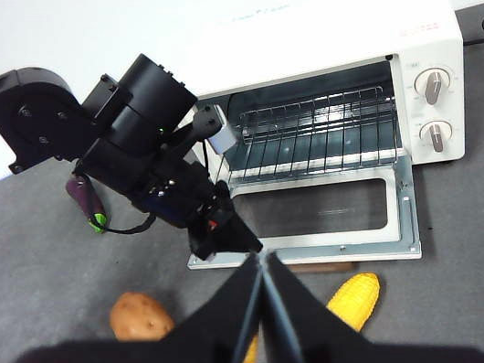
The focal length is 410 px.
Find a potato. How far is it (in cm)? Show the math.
Pixel: (142, 318)
Endpoints: (109, 316), (170, 316)
Apparent size = 170 − 109 = 61 px
Real size ≈ 7.8 cm
Depth = focal length × real size ÷ apparent size = 410 × 7.8 ÷ 61 = 52.4 cm
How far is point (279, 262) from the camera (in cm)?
12.0
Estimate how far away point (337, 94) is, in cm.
66.9
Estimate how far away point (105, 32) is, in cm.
93.1
